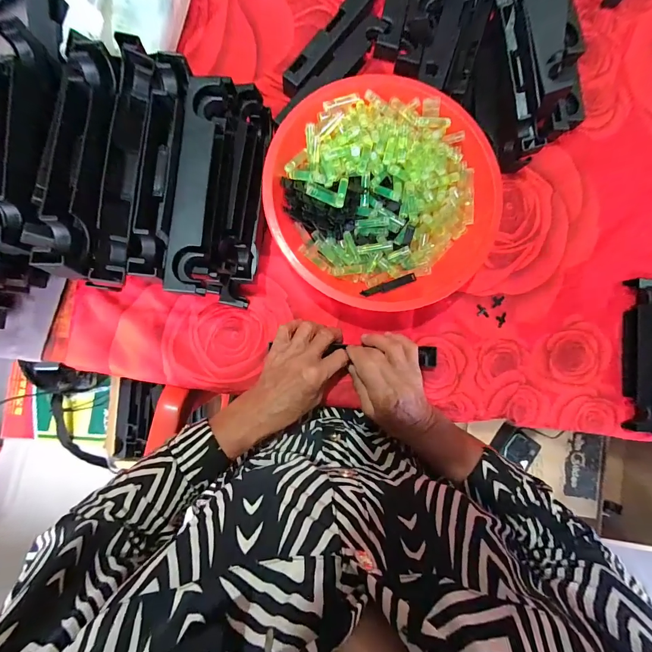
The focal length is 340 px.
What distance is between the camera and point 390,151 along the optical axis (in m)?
0.378

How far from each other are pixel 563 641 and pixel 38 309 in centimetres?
54.4

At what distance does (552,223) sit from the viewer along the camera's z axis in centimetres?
46.0

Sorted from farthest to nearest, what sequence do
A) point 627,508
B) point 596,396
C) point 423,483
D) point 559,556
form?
point 627,508 > point 596,396 > point 559,556 > point 423,483

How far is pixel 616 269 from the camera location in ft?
1.541

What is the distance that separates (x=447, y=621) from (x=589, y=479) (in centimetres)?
81.8

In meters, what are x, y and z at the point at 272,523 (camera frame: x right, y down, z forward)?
(-0.035, 0.127, 0.220)

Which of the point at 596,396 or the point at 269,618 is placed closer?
the point at 269,618

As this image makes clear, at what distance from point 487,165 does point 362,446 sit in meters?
0.332

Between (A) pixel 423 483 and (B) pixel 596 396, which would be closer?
(A) pixel 423 483

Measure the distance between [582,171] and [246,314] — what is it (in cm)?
49.0

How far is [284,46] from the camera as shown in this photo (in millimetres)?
444

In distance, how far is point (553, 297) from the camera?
456 mm

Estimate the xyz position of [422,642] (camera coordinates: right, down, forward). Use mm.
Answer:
(42, 139, 150)

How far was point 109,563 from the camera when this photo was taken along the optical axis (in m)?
0.271

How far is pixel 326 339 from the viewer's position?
36.5cm

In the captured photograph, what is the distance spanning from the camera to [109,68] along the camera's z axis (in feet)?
0.960

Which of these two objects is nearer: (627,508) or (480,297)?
(480,297)

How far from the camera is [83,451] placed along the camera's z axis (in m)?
0.806

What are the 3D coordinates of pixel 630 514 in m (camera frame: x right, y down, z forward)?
(0.860, 0.531, 0.962)

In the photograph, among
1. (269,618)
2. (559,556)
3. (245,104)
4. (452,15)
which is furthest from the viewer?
(452,15)

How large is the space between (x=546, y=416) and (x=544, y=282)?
0.177 meters

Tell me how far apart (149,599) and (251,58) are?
55.3 centimetres
